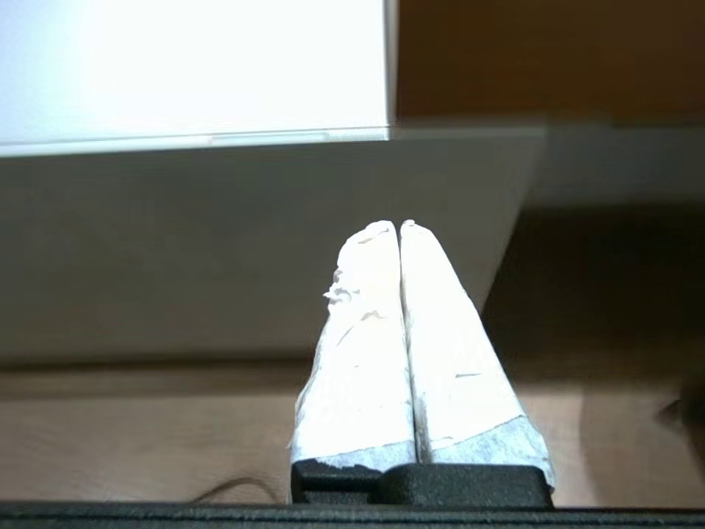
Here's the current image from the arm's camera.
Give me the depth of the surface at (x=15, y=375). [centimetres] Close to 100.4 centimetres.
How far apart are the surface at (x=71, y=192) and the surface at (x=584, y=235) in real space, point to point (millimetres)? Best guess: 1056 millimetres.
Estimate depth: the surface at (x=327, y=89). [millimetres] Roughly 505 millimetres from the viewpoint.
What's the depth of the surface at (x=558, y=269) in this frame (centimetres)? That's 108.2 centimetres.
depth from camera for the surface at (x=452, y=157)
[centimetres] Looks like 51.0 centimetres.
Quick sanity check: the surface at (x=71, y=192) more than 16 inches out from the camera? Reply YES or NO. YES
